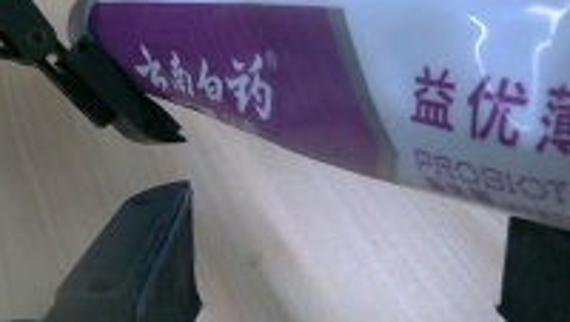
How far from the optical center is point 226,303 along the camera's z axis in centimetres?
22.2

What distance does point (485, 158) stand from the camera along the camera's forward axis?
8.0cm

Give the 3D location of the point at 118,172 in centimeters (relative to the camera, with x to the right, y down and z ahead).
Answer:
(-7.1, 0.5, 26.5)

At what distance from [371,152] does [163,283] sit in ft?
0.16

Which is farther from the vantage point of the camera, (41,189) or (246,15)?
(41,189)

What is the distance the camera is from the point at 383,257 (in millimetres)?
219

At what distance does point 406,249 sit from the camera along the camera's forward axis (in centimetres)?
21.9

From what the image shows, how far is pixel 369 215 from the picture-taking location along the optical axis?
0.23 metres

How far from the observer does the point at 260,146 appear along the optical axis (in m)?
0.26

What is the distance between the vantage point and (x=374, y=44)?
0.09m

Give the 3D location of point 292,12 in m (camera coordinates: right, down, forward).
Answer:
(0.001, -0.022, 0.093)

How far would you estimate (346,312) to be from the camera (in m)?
0.21

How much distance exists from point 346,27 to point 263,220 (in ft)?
0.52

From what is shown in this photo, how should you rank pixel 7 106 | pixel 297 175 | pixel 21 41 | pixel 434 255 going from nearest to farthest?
pixel 21 41 → pixel 434 255 → pixel 297 175 → pixel 7 106

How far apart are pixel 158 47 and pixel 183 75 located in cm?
1.0

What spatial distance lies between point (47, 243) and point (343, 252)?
119 mm

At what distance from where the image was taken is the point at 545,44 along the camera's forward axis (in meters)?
0.07

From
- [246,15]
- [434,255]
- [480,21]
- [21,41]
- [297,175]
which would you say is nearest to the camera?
[480,21]

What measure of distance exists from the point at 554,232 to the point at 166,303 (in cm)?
5.5

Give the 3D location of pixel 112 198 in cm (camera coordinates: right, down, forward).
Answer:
(-7.1, 1.6, 25.7)

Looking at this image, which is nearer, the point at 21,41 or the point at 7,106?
the point at 21,41

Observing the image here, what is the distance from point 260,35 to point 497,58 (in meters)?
0.04

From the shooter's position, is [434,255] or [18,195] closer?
[434,255]
